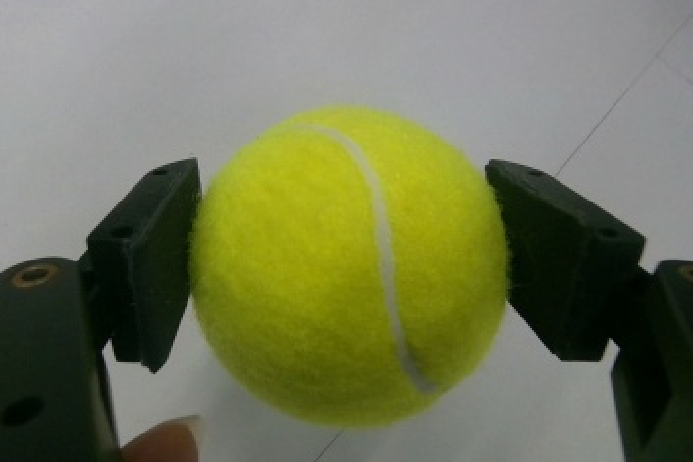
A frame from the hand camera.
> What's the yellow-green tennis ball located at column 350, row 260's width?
Roughly 6.9 centimetres.
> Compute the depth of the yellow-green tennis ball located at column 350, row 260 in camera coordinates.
About 7.6 centimetres.
